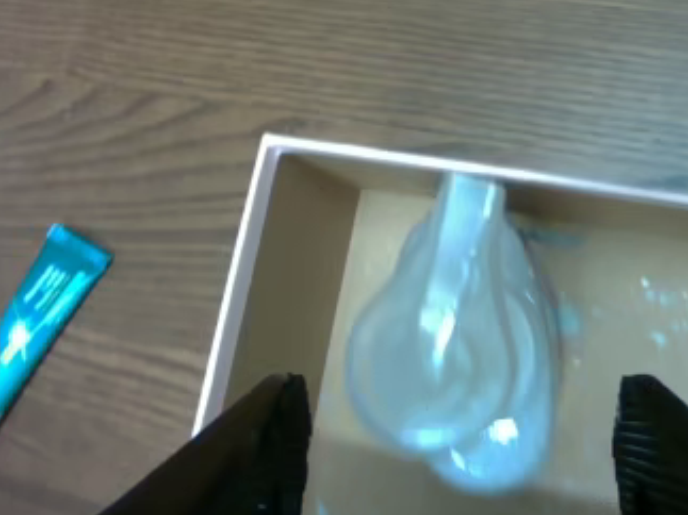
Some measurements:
Q: Along the gripper's pointing direction, how far is the fingertip plane from the bottle located at column 452, row 352 (centimetres)?
A: 3.6 cm
